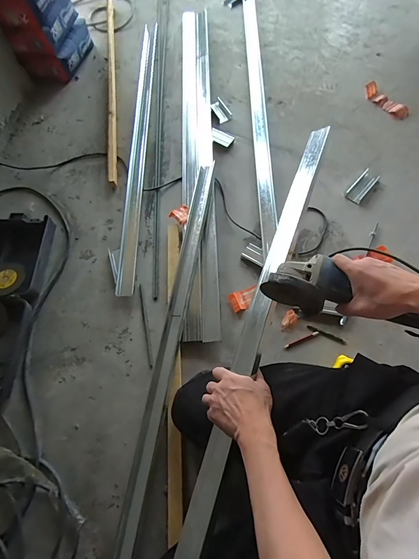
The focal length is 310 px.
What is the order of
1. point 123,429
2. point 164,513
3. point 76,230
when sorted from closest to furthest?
point 164,513, point 123,429, point 76,230

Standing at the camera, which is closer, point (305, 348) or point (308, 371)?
point (308, 371)

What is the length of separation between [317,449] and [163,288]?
0.545 m

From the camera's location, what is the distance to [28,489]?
0.669 meters

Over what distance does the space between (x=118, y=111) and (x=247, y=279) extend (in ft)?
2.503

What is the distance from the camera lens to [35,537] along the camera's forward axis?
63.0cm

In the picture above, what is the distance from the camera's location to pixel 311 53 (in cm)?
117.8

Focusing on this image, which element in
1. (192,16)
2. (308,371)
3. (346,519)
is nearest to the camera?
(346,519)

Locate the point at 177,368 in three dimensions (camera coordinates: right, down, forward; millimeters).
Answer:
(-79, 217, 759)

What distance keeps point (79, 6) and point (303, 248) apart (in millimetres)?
1436

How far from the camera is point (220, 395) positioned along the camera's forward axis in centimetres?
51.3

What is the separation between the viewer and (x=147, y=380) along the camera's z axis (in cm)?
75.7

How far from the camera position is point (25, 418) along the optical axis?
2.392 feet

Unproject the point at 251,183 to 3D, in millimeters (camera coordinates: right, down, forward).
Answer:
(131, -298, 966)

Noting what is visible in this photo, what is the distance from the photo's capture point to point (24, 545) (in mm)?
627

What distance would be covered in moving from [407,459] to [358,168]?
87.1 centimetres

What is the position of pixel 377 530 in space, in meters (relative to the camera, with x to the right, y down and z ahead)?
(0.161, 0.240, 0.297)

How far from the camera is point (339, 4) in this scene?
128.9 centimetres

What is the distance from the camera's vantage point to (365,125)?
1025 millimetres

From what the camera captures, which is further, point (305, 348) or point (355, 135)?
point (355, 135)

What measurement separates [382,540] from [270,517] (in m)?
0.115

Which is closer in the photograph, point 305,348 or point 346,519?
point 346,519

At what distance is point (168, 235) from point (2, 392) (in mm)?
565
